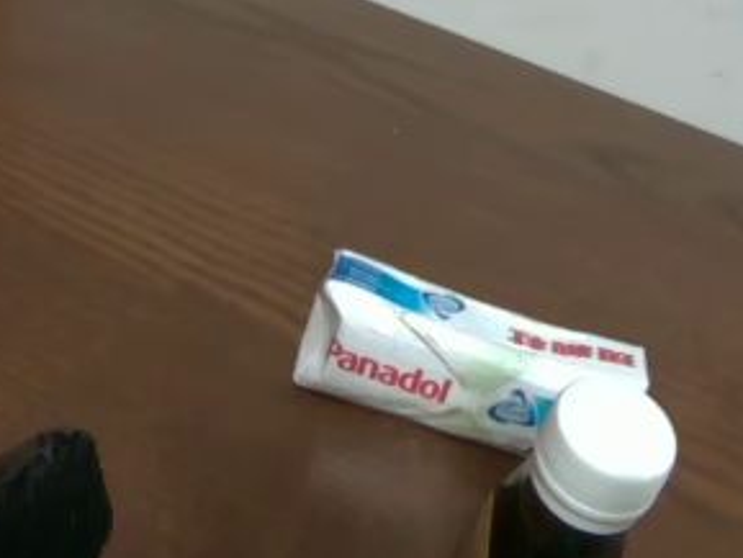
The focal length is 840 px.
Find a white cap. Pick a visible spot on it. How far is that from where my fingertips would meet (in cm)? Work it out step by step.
Where the fingertips would meet: at (473, 468), depth ≈ 9.5 cm
White cap: at (605, 453), depth ≈ 18.3 cm
Forward = object depth - fingertip depth = 18.3 - 9.5 = 8.8 cm
Right of the fingertips ≈ 2.8 cm
Down from the fingertips ≈ 2.8 cm
Distance = √(forward² + right² + down²) = √(8.8² + 2.8² + 2.8²) = 9.6 cm
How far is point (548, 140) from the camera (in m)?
0.542
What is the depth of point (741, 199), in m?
0.552
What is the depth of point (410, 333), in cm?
29.4
